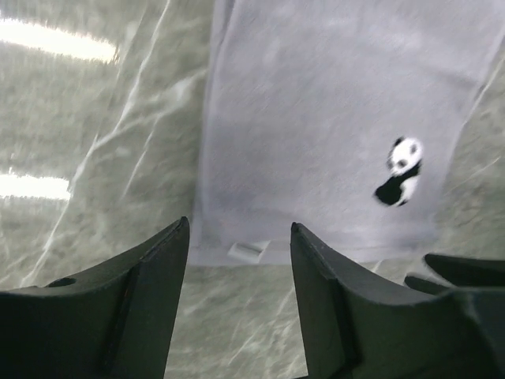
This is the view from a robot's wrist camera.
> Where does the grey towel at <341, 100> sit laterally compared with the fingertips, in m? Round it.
Right 0.08 meters.
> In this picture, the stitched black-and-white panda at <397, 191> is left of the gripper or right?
Right.
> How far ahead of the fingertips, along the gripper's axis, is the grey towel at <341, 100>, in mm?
137 millimeters.
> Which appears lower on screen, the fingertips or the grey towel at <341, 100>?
The fingertips.
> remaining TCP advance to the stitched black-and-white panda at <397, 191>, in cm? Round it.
11 centimeters.
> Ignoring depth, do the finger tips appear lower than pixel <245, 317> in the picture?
No.
